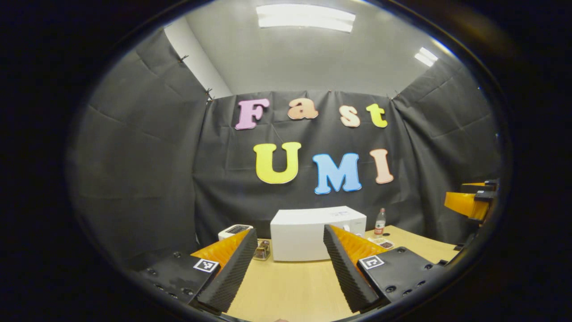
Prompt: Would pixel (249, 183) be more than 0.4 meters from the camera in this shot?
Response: Yes

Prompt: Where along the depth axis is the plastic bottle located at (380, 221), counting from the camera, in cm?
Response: 67.8 centimeters

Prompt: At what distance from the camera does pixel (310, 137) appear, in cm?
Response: 108.8 centimeters

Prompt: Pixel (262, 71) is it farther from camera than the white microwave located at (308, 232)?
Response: Yes

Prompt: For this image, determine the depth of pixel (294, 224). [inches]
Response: 22.1 inches

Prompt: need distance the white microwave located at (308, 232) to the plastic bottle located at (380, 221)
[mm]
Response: 508 millimeters

